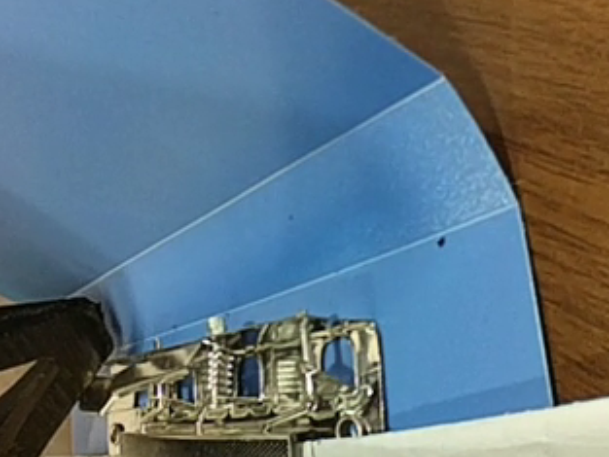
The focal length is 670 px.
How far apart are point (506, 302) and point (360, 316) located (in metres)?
0.025

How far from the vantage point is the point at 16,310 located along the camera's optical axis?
0.149 metres

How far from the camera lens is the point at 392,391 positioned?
9.2 centimetres

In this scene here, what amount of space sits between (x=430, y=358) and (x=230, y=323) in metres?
0.047

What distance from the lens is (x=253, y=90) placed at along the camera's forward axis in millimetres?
88

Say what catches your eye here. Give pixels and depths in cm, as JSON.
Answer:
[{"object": "metal clip", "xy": [251, 382], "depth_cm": 11.5}]

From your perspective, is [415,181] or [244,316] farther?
[244,316]

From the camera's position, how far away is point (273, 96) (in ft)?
0.293

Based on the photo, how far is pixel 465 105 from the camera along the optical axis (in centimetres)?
8.9

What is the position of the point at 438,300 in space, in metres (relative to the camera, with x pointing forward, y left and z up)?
(0.088, -0.018, -0.010)

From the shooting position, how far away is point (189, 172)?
0.110 meters

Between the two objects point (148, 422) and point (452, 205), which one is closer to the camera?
point (452, 205)

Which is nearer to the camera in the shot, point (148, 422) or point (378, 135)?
point (378, 135)

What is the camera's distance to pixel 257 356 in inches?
4.42

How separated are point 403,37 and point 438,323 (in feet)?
0.143

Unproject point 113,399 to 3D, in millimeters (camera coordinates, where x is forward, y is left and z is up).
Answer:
(156, 46, -43)

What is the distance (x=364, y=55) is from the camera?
8.0 centimetres
